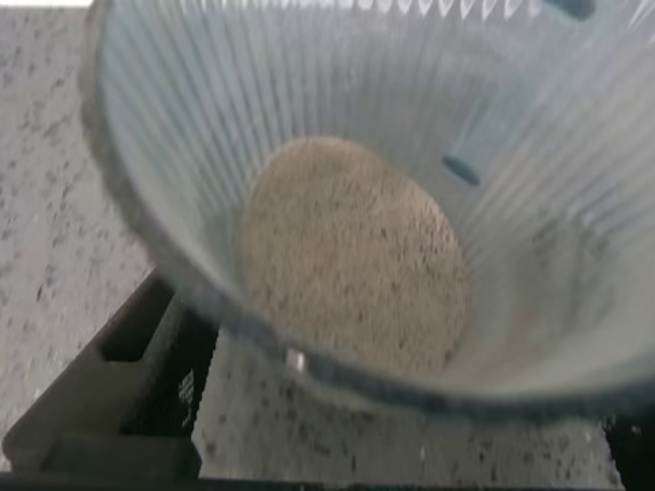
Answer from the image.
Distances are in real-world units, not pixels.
How far apart, point to point, are the spot at (486,434) and the spot at (392,453)?
=> Roughly 1.2 inches
How far off is the spot at (41,153) from the spot at (240,388)?
=> Roughly 4.5 inches
Seen from the camera, which is farther off, the spot at (348,453) or the spot at (41,153)?
=> The spot at (41,153)
Can you tell how far the spot at (392,453) is from the camera?
=> Roughly 5.1 inches
Determine the distance from the spot at (348,453) to the spot at (291,306).
=> Roughly 1.8 inches
